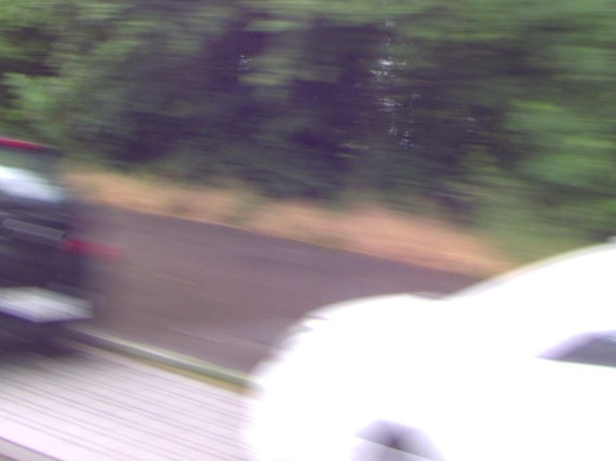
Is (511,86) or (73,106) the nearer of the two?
(511,86)

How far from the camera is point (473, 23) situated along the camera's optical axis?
32.9ft

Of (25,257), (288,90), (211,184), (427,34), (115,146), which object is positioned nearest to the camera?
(25,257)

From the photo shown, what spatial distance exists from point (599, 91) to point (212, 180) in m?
5.91

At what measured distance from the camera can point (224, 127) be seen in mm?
13887

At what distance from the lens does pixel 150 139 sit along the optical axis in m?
15.8

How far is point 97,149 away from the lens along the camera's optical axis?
15774 mm

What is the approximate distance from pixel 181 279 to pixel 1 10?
29.7 ft

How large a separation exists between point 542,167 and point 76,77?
7.49 m

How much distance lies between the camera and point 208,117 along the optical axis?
12.8m

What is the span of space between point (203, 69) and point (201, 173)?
5.33 feet

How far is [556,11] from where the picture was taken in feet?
32.8

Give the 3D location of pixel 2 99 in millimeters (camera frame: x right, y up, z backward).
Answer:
(-5814, 2406, -16655)

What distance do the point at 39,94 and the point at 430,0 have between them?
316 inches

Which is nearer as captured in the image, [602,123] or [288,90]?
[602,123]

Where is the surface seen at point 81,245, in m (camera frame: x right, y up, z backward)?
(-1.53, -0.09, -5.99)

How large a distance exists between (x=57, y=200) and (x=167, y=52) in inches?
435

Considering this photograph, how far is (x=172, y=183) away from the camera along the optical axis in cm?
1422

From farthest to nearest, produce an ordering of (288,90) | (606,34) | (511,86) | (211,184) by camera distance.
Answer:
(211,184) > (288,90) > (511,86) > (606,34)

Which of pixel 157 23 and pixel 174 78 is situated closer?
pixel 157 23

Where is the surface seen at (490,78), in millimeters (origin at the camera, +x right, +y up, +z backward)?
(2413, 1949, -11615)

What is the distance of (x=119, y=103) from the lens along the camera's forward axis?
1313cm

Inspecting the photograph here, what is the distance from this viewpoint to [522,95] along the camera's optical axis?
1115cm
